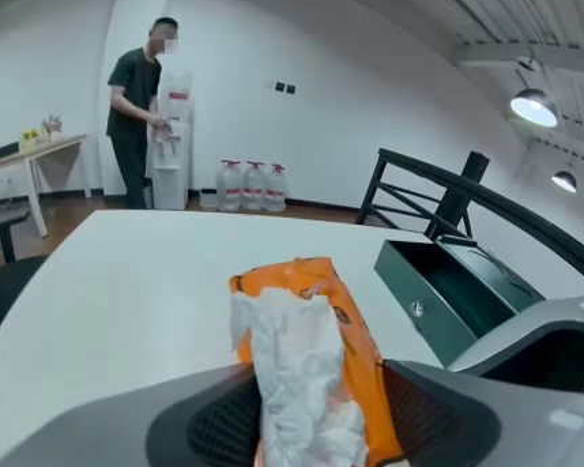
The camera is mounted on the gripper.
Estimate the depth separation of pixel (x=179, y=207) relative to the crumpled white tissue at (x=300, y=391). Reply in plain English. If it isn't there, say "not visible".
1.89 m more distance.
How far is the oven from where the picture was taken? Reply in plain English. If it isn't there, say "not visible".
not visible
